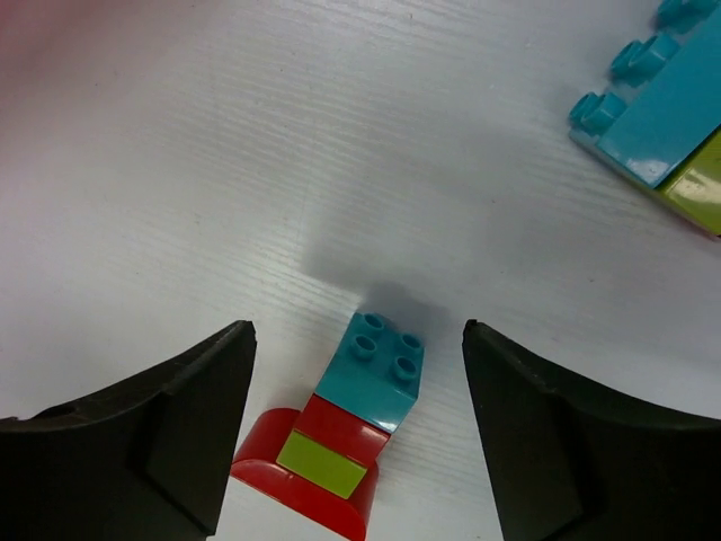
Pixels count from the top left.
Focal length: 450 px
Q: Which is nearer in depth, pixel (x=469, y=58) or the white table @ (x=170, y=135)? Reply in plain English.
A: Between pixel (x=469, y=58) and the white table @ (x=170, y=135), the one closer to the camera is pixel (x=469, y=58).
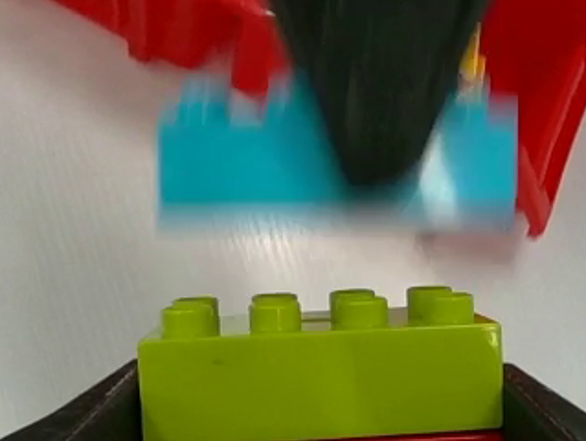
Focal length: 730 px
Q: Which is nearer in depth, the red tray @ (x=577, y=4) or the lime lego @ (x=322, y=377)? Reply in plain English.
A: Between the red tray @ (x=577, y=4) and the lime lego @ (x=322, y=377), the one closer to the camera is the lime lego.
